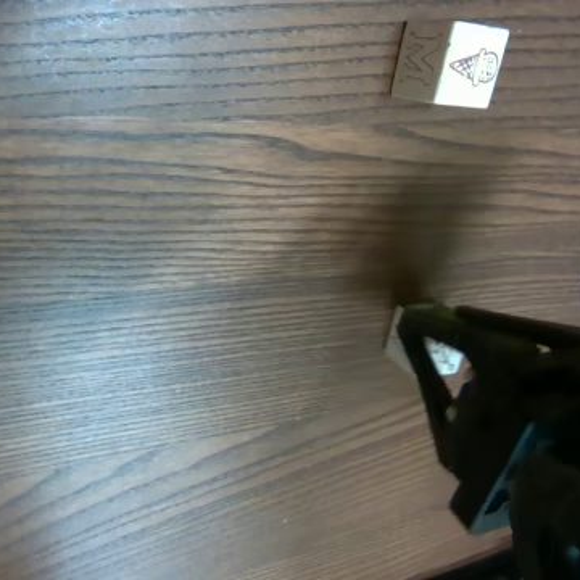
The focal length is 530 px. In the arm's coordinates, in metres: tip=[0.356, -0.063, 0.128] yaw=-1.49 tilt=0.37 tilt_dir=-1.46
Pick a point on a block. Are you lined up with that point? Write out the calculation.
Block: at (450, 50)
Spot straight below the gripper: (102, 236)
Gap right in the picture ~ 0.132 m
Gap up in the picture ~ 0.070 m
Picture right, in the arm's axes = (cos(yaw), sin(yaw)) = (cos(-1.49), sin(-1.49)) = (0.081, -0.997)
Picture up, in the arm's axes = (-sin(yaw), cos(yaw)) = (0.997, 0.081)
Move = gap right * picture right + gap up * picture up = 0.132 * (0.081, -0.997) + 0.070 * (0.997, 0.081) = (0.080, -0.126) m
Target = tip + move = (0.356, -0.063) + (0.080, -0.126) = (0.436, -0.189) m
Distance to move = sqrt(0.080**2 + (-0.126)**2) = 0.149 m
Lined up (within 0.02 m)? 0.149 >= 0.02, so no
